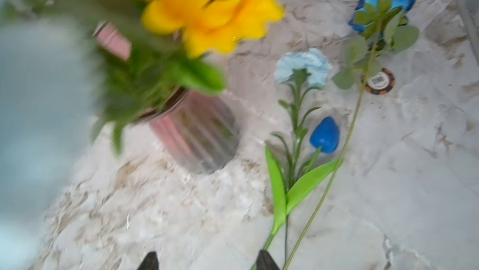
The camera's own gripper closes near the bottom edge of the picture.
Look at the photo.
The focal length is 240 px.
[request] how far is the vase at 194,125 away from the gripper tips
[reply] I'd put it at 0.166 metres.
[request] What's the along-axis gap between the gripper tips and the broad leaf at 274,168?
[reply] The broad leaf at 274,168 is 0.208 metres ahead.
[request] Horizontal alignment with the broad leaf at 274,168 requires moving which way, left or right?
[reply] The answer is right.
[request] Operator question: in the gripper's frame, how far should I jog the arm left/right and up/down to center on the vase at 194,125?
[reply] Go 0.016 metres left and 0.026 metres down.
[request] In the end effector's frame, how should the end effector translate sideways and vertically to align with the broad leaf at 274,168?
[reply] Move 0.088 metres right and 0.107 metres down.
